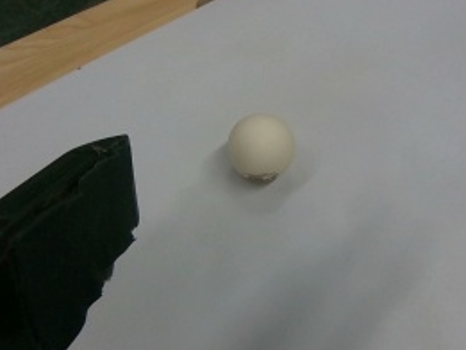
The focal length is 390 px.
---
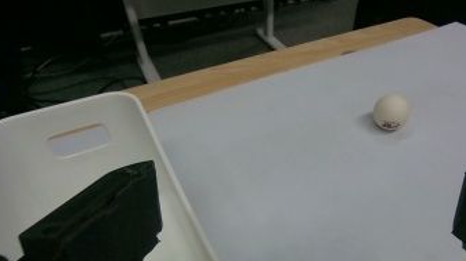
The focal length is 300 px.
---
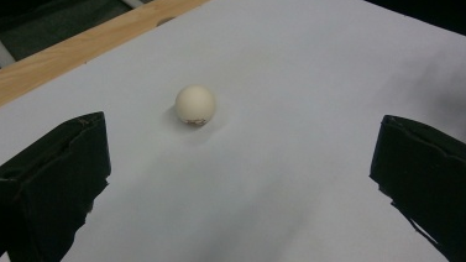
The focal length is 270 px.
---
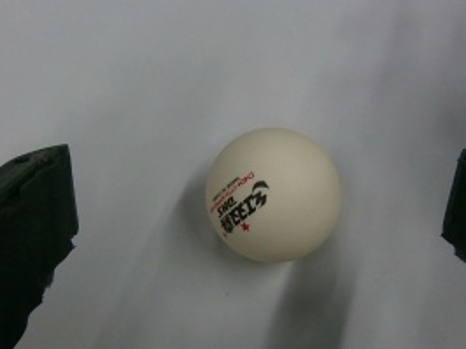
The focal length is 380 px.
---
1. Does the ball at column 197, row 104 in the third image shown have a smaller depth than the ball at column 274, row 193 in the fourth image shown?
No.
